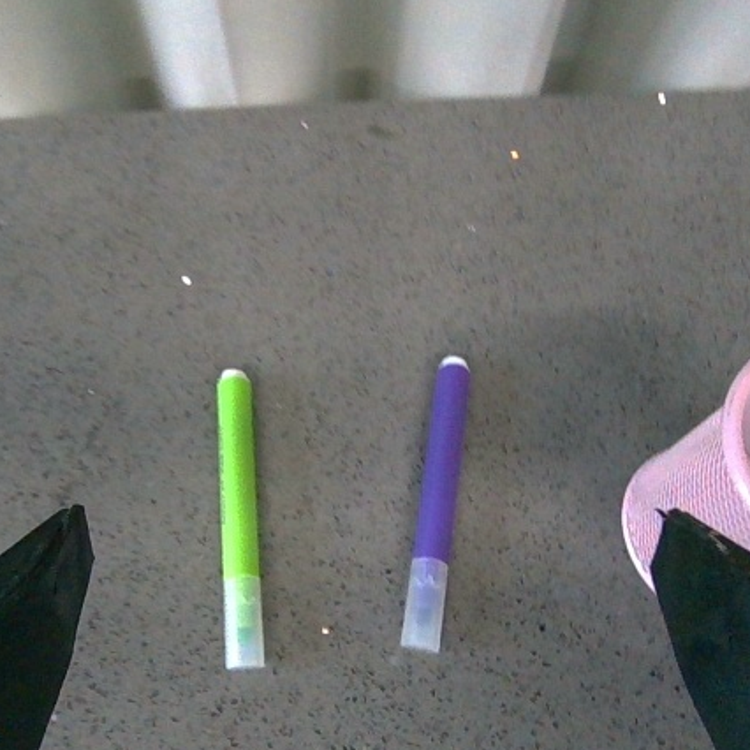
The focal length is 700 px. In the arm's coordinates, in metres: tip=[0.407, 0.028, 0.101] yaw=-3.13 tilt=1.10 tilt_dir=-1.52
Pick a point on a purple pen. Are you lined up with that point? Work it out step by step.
Purple pen: at (423, 625)
Going straight down, the gripper lands at: (353, 732)
Offset right in the picture: about 0.029 m
Offset up in the picture: about 0.038 m
Picture right, in the arm's axes = (cos(yaw), sin(yaw)) = (cos(-3.13), sin(-3.13)) = (-1.000, -0.012)
Picture up, in the arm's axes = (-sin(yaw), cos(yaw)) = (0.012, -1.000)
Move = offset right * picture right + offset up * picture up = 0.029 * (-1.000, -0.012) + 0.038 * (0.012, -1.000) = (-0.029, -0.038) m
New position = tip + move = (0.407, 0.028) + (-0.029, -0.038) = (0.378, -0.010) m
Distance to move = sqrt((-0.029)^2 + (-0.038)^2) = 0.048 m
Lined up (within 0.02 m)? 0.048 >= 0.02, so no
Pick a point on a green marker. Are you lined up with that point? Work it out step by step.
Green marker: at (235, 389)
Going straight down, the gripper lands at: (353, 732)
Offset right in the picture: about -0.050 m
Offset up in the picture: about 0.143 m
Picture right, in the arm's axes = (cos(yaw), sin(yaw)) = (cos(-3.13), sin(-3.13)) = (-1.000, -0.012)
Picture up, in the arm's axes = (-sin(yaw), cos(yaw)) = (0.012, -1.000)
Move = offset right * picture right + offset up * picture up = -0.050 * (-1.000, -0.012) + 0.143 * (0.012, -1.000) = (0.052, -0.142) m
New position = tip + move = (0.407, 0.028) + (0.052, -0.142) = (0.459, -0.114) m
Distance to move = sqrt(0.052^2 + (-0.142)^2) = 0.151 m
Lined up (within 0.02 m)? 0.151 >= 0.02, so no
